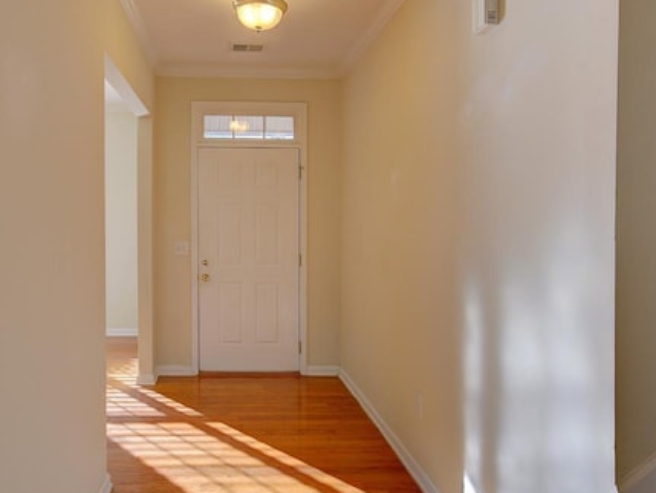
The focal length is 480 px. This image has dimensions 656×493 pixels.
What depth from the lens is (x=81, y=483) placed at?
1.99 m

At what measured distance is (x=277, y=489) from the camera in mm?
2576

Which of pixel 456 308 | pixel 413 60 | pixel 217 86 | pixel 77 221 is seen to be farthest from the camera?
pixel 217 86

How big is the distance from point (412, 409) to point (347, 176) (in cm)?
209

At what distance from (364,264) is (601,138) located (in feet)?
7.88

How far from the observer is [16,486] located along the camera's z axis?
134 cm

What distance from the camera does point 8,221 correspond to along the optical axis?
4.10ft

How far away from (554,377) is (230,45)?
3.13 meters

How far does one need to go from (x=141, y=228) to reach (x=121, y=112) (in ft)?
7.39

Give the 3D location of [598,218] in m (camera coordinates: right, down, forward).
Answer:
(0.72, -0.08, 1.35)

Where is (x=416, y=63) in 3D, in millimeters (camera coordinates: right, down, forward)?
(470, -991, 2576)

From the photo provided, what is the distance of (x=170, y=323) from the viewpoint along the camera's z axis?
13.9 feet

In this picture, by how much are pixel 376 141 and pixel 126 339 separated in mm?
3920

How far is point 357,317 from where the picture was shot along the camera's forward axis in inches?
154

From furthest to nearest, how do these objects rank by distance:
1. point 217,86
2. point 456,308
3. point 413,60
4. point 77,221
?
point 217,86
point 413,60
point 456,308
point 77,221

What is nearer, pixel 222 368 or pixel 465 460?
pixel 465 460

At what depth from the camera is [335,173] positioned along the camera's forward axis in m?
4.39

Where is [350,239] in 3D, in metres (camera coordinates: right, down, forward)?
(0.18, -0.07, 4.07)

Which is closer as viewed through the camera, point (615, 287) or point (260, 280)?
point (615, 287)

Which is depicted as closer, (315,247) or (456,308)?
(456,308)

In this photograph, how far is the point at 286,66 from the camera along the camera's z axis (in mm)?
4129

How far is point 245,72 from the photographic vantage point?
4132mm

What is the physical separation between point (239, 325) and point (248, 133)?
1755mm
